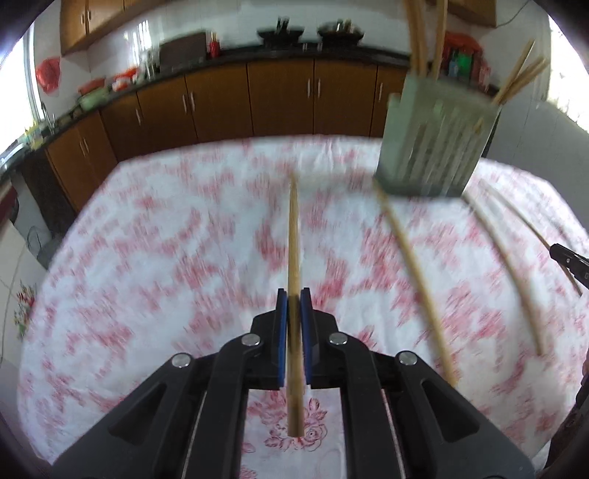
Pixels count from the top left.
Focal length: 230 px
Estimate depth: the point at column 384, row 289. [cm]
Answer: 16.6
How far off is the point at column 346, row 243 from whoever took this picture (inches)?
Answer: 7.8
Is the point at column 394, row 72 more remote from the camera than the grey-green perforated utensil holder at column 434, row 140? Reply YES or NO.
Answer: YES
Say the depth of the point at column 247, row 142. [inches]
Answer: 13.4
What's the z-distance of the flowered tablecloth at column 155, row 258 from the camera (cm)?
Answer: 18.8
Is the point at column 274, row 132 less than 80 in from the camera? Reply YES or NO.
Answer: YES
